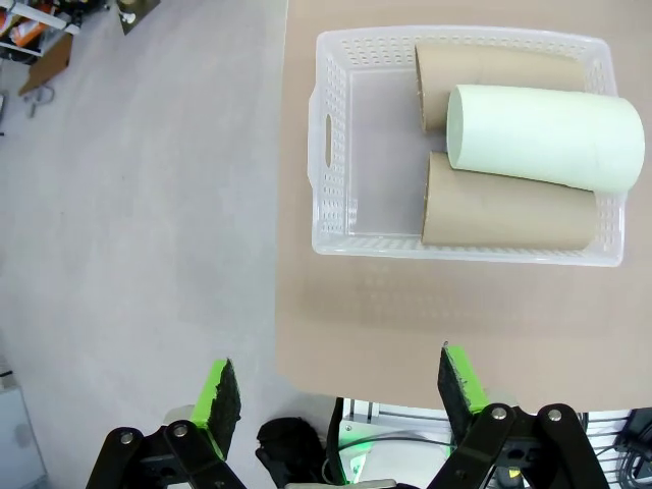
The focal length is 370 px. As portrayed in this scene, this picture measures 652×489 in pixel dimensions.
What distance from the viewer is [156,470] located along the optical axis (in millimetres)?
90

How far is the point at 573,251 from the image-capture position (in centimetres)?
28.4

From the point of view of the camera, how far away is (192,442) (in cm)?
9.1

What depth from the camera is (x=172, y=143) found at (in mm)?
1445

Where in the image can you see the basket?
[331,138]

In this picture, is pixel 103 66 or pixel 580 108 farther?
pixel 103 66

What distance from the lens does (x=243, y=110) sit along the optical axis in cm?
133.0

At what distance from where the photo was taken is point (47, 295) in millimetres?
1844

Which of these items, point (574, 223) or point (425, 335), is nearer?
point (574, 223)

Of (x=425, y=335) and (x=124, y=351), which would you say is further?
(x=124, y=351)

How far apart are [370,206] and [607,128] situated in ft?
0.819

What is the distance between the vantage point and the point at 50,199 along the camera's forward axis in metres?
1.767

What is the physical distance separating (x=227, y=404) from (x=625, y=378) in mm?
447

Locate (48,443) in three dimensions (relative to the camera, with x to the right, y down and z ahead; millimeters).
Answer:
(-2330, 1628, 2144)

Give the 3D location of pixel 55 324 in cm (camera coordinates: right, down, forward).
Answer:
(-168.9, 46.6, 183.7)

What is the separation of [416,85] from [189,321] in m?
1.392

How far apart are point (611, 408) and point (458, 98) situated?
0.402 meters

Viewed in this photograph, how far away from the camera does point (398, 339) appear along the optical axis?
394mm
